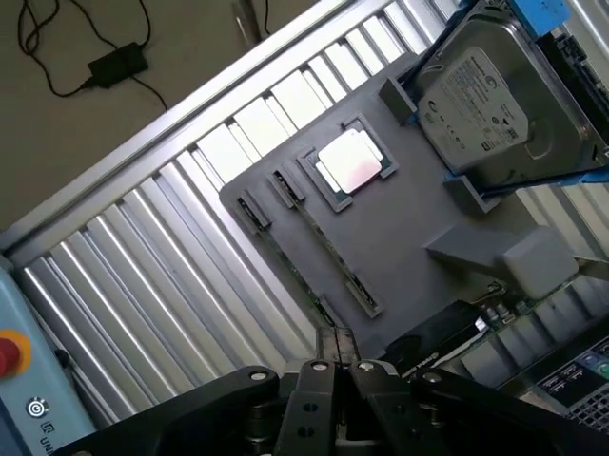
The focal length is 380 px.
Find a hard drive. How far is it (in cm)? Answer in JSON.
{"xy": [501, 118], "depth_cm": 21.3}
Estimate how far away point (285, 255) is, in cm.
31.8
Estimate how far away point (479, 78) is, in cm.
20.9
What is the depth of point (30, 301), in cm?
33.0
